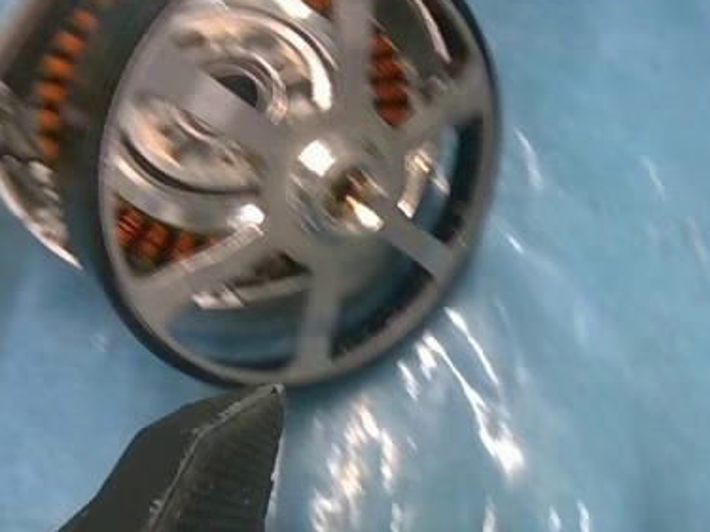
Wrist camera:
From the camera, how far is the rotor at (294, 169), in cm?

Approx. 14.3 centimetres

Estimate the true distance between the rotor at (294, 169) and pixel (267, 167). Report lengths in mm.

Approx. 5 millimetres

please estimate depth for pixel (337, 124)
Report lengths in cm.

Approx. 14.5 centimetres

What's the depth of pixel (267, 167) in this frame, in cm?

Approx. 14.1 centimetres

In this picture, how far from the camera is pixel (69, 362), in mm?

Approx. 160 millimetres

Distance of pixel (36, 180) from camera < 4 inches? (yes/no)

No

